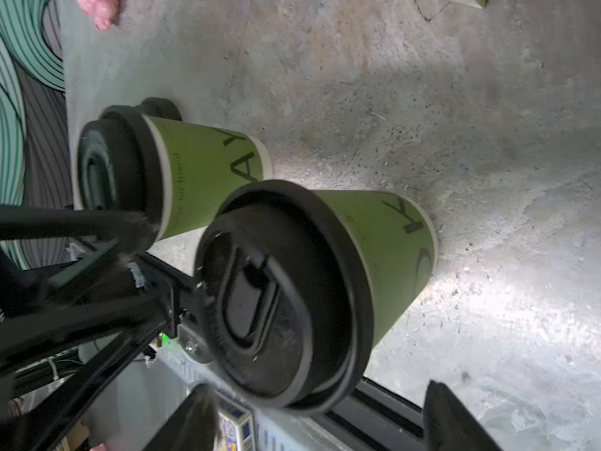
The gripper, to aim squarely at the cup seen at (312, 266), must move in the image up.
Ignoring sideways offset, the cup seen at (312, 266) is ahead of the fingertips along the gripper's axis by 1.3 inches.
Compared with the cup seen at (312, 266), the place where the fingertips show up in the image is lower.
